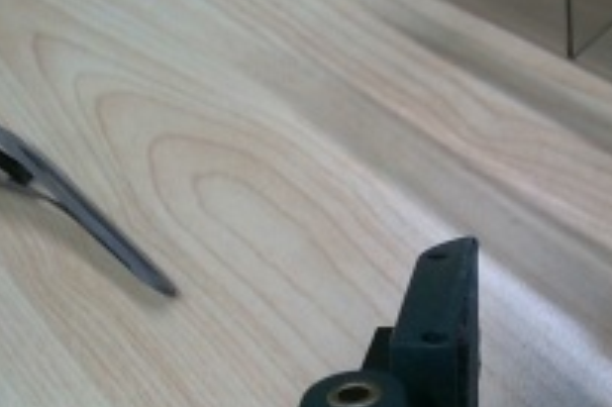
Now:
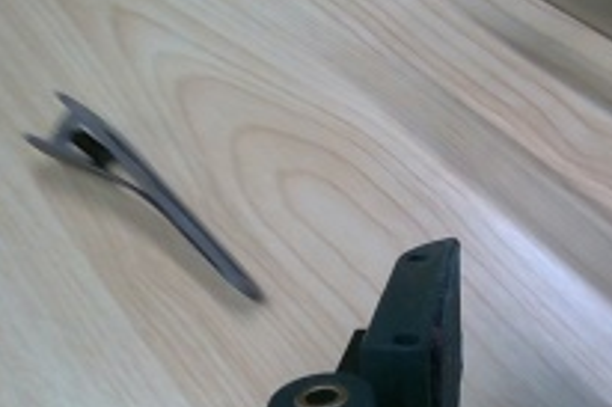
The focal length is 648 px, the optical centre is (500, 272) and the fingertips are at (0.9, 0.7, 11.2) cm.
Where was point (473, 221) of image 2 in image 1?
[380, 207]
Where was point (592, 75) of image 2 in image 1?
[494, 63]
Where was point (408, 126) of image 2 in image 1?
[318, 123]
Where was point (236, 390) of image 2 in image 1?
[150, 381]
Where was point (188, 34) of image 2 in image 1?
[108, 53]
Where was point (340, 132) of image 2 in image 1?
[253, 133]
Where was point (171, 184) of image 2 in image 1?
[87, 194]
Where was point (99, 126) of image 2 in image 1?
[14, 143]
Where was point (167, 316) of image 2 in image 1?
[84, 317]
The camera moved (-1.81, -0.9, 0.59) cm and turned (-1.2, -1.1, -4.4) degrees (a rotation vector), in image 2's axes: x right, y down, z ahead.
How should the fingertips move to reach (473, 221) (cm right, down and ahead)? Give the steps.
In image 1: (380, 207)
Lens distortion: small
Corrected for the turn = (380, 207) rotated by (1.2, 1.1, 4.4) degrees = (398, 185)
Disparity in x = 398 - 473 = -75 px
Pixels from centre = 398 - 500 = -102 px
Depth = (focal length * move right - pixels from centre * move ahead) / disparity = (648 * (-1.81) - (-102) * 0.59) / (-75) = (-1172.88 - (-60.18)) / (-75) = -1112.7 / (-75) = 14.8 cm
Right of the camera = (x - centre x) * depth / focal length = (473 - 500) * 14.8 / 648 = -0.6 cm
Down from the camera = (y - centre y) * depth / focal length = (221 - 272) * 14.8 / 648 = -1.2 cm
Offset = (right, down, depth) - fingertips = (-0.6, -1.2, 14.8) - (0.9, 0.7, 11.2) = (-1.5, -1.9, 3.6) cm
Is that point where the fingertips would close? no
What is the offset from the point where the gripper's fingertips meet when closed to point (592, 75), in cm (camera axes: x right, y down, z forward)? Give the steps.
In image 1: (494, 63)
Lens distortion: small
Corrected for the turn = (494, 63) rotated by (1.2, 1.1, 4.4) degrees = (523, 49)
Disparity in x = 523 - 592 = -69 px
Pixels from centre = 523 - 500 = 23 px
Depth = (focal length * move right - pixels from centre * move ahead) / disparity = (648 * (-1.81) - 23 * 0.59) / (-69) = (-1172.88 - 13.57) / (-69) = -1186.45 / (-69) = 17.2 cm
Right of the camera = (x - centre x) * depth / focal length = (592 - 500) * 17.2 / 648 = 2.4 cm
Down from the camera = (y - centre y) * depth / focal length = (75 - 272) * 17.2 / 648 = -5.2 cm
Offset = (right, down, depth) - fingertips = (2.4, -5.2, 17.2) - (0.9, 0.7, 11.2) = (1.5, -5.9, 6.0) cm
Is that point where the fingertips would close? no
